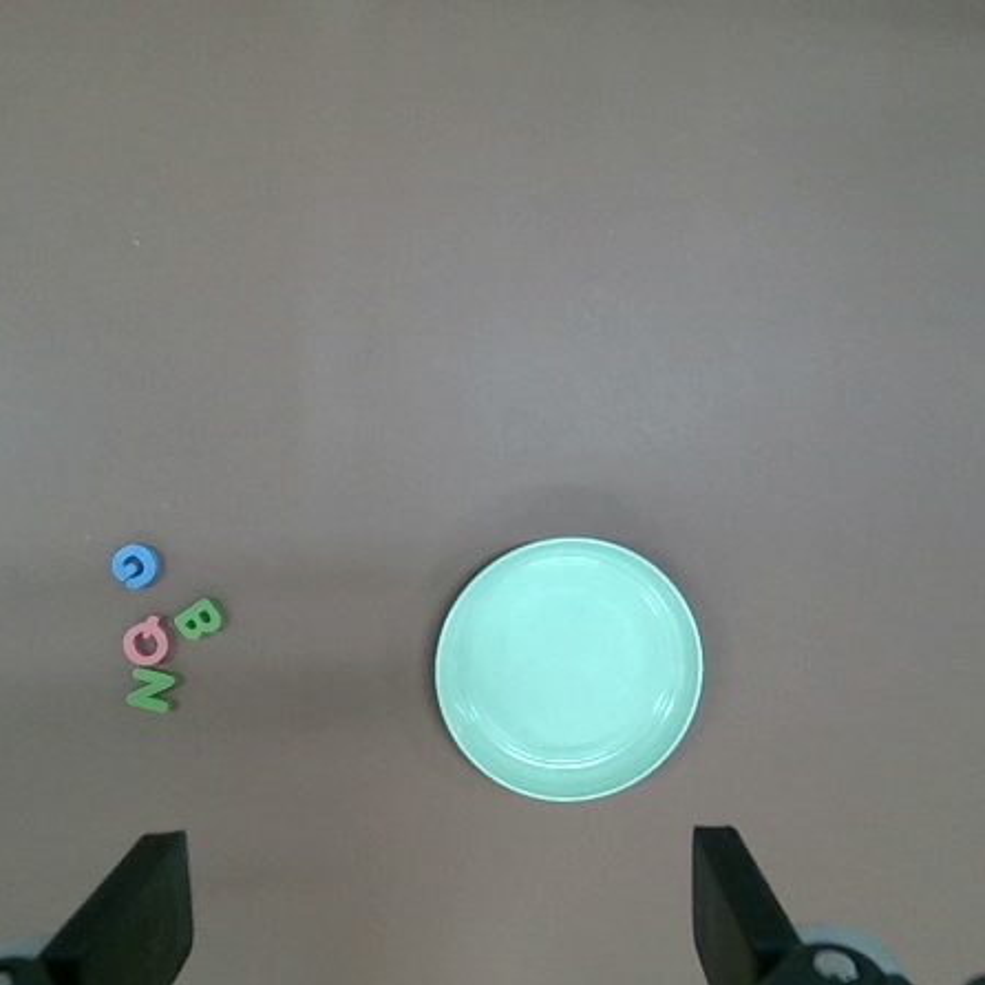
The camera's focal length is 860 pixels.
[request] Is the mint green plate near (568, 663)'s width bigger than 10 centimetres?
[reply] yes
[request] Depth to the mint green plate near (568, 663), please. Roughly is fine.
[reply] 65 centimetres
